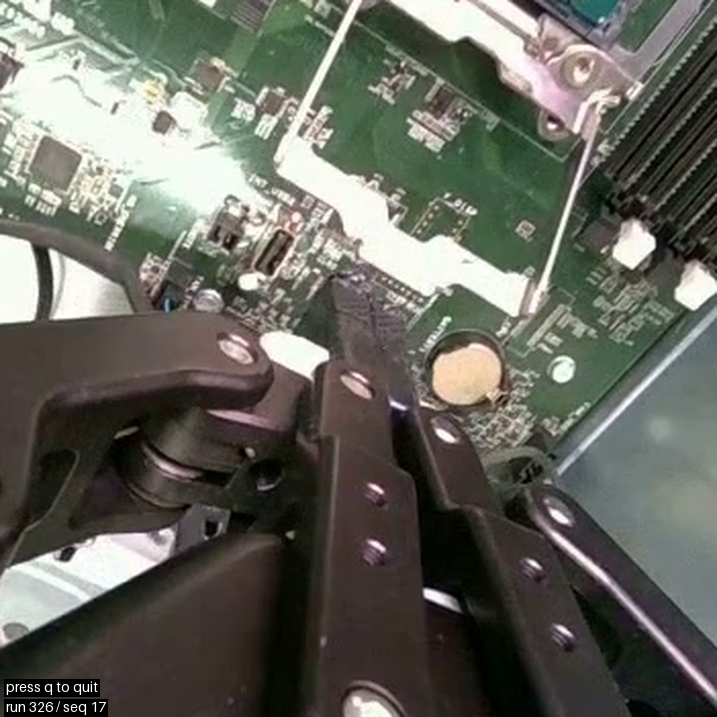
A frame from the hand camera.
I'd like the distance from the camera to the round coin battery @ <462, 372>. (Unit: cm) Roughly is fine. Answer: Approx. 23cm
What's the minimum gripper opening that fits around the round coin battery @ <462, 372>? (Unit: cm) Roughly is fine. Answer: Approx. 2cm
